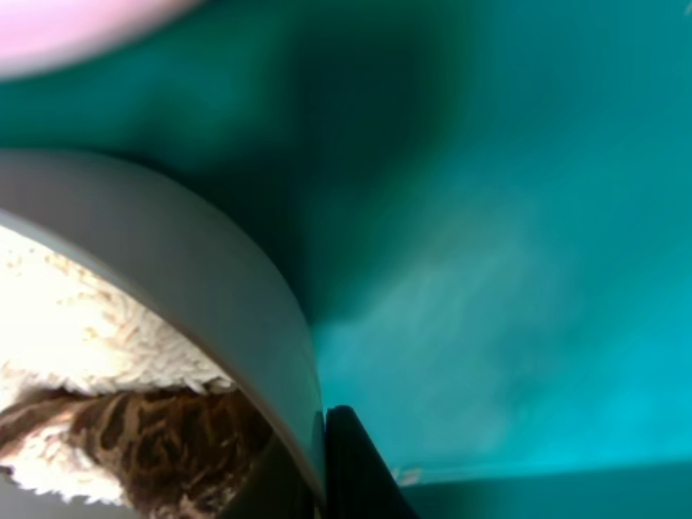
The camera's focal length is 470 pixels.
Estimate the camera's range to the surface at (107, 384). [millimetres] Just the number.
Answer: 96
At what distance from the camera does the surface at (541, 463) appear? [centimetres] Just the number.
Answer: 13.1
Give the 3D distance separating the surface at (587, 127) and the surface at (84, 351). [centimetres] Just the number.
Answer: 10.8
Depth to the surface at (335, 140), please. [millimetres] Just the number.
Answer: 91
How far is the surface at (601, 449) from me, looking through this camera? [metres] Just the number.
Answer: 0.128
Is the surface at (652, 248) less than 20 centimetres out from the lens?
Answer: Yes.
